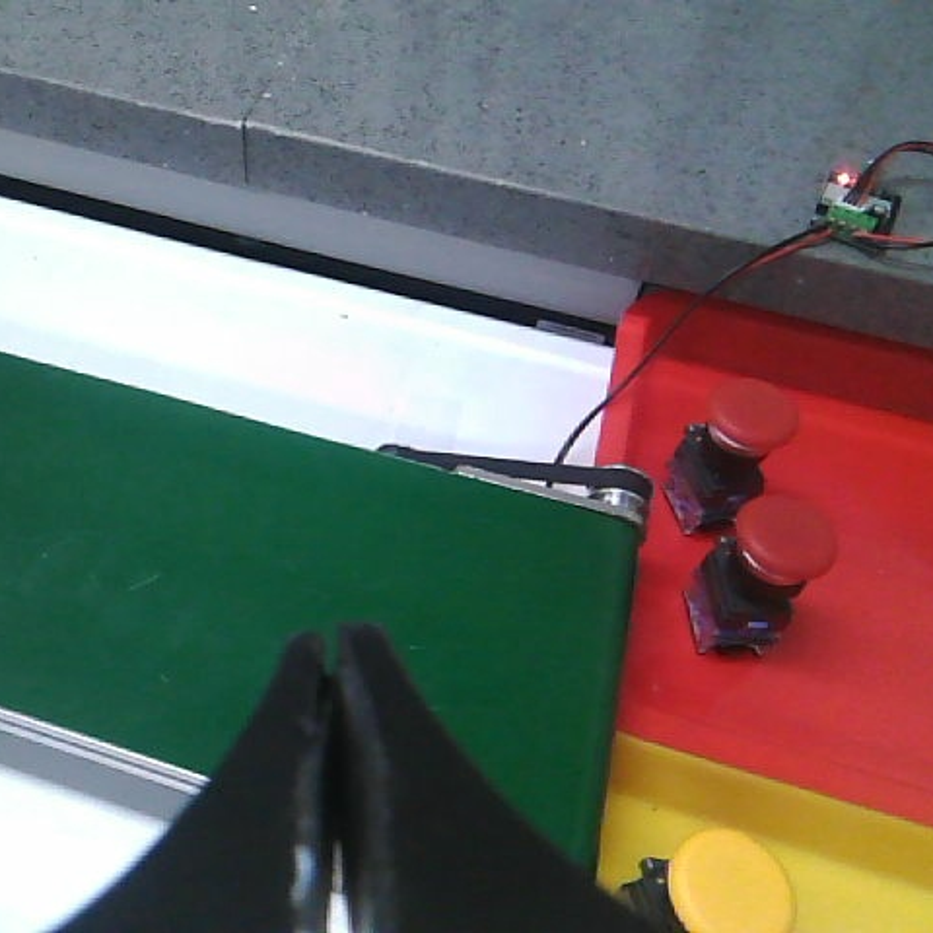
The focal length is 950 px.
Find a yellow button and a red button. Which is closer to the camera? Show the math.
Yellow button: pixel (727, 885), depth ≈ 29.2 cm
Red button: pixel (788, 543), depth ≈ 36.8 cm
Compare the depths: 29.2 < 36.8
Closer: yellow button
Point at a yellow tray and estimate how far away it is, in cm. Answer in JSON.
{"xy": [869, 873], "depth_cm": 36.4}
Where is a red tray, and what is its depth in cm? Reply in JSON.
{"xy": [844, 714], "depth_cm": 40.4}
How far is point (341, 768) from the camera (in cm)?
9.1
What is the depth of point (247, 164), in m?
0.509
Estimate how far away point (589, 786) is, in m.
0.318
